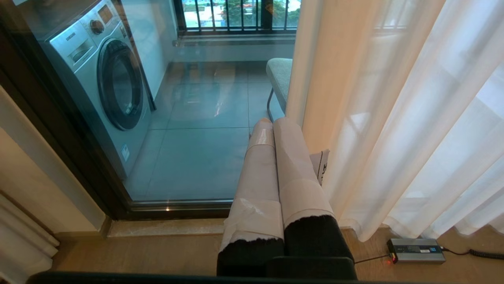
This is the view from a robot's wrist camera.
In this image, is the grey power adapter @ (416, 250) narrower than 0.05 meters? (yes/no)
No.
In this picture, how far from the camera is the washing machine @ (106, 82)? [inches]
31.1 inches.
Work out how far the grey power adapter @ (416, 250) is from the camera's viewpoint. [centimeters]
118.4 centimeters.
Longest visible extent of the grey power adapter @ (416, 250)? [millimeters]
241 millimeters.
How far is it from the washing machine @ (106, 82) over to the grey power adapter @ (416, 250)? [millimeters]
1457 millimeters.
